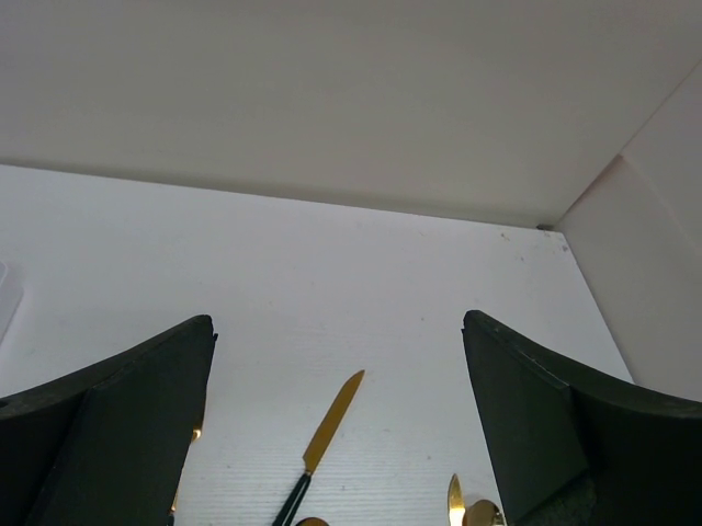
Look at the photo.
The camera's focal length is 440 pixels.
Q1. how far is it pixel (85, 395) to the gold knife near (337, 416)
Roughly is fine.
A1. 14 inches

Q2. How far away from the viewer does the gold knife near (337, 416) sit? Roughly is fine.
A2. 16 inches

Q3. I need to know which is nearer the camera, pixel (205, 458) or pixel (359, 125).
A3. pixel (205, 458)

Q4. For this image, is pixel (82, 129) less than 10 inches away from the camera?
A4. no

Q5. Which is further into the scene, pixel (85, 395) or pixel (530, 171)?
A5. pixel (530, 171)

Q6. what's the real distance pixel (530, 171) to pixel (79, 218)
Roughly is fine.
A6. 22 inches

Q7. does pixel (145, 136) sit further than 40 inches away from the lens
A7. no

